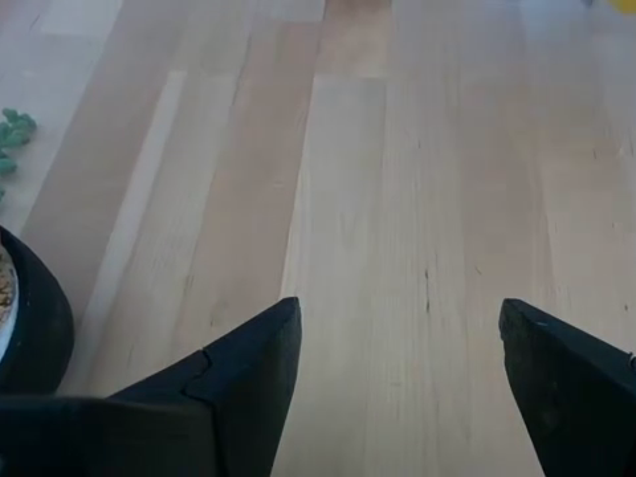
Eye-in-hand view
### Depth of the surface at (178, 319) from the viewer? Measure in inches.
8.6 inches

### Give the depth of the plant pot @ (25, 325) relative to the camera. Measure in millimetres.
164 millimetres

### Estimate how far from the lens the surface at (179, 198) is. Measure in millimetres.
247 millimetres

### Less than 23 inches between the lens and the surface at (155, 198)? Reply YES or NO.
YES

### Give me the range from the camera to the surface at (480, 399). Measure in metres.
0.192 metres

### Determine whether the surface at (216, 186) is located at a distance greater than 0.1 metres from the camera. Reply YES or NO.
YES

